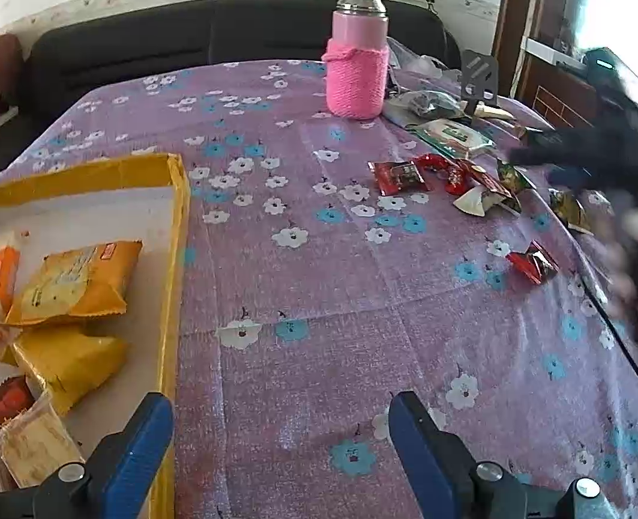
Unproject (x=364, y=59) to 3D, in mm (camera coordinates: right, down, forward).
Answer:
(59, -244, 402)

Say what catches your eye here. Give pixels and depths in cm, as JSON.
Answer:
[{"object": "pink-sleeved bottle", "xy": [357, 63], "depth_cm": 40.6}, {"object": "yellow cardboard tray", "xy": [173, 279], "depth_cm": 19.1}, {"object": "sofa", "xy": [155, 51], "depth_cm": 117.3}, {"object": "black phone stand", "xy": [480, 78], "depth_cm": 43.9}]

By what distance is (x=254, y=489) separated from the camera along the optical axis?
0.150 m

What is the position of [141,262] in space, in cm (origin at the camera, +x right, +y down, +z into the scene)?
(-12.7, 0.0, 24.5)

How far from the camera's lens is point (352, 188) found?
33.8 cm

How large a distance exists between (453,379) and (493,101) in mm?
416

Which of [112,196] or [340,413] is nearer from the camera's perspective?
[340,413]

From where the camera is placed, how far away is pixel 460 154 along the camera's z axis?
0.412 meters

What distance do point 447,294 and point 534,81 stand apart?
140.5 cm

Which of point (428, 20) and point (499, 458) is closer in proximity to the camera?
point (499, 458)

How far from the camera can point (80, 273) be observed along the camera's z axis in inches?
7.45

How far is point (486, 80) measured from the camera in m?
0.439

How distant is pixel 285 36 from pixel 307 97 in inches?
38.91

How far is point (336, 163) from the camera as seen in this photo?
36.2cm

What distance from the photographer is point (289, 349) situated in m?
0.211

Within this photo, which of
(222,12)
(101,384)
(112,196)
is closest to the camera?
(101,384)

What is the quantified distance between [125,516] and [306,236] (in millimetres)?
237

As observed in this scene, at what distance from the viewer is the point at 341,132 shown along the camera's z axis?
0.416 meters
